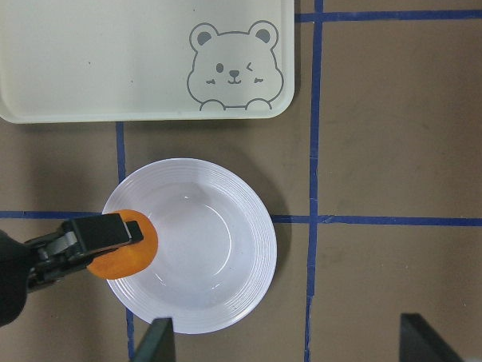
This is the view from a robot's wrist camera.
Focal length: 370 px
Question: Using the camera on my hand, how far up or down is the tray at <92, 58> from where I point?
(a) 18.4 centimetres up (b) 18.4 centimetres down
Answer: a

Question: What's the spacing between the jaw tips and the round plate at <208, 276>?
(a) 74.1 centimetres (b) 162.3 centimetres (c) 33.8 centimetres
Answer: c

Question: Would a 18 centimetres advance of the TCP along its approach vector fall short of the tray at <92, 58>?
(a) Yes (b) No
Answer: a

Question: How far must I push the gripper forward so the fingertips line up with the orange at <128, 260>?
(a) 20.0 centimetres (b) 43.3 centimetres (c) 9.3 centimetres
Answer: a

Question: How much lateral travel brings the tool tip in line with the tray at <92, 58>?
(a) 21.3 centimetres left (b) 21.3 centimetres right
Answer: a

Question: To get my fingers lined up with the orange at <128, 260>, which way and how far do I move sideways?
(a) 13.8 centimetres left (b) 13.8 centimetres right
Answer: a

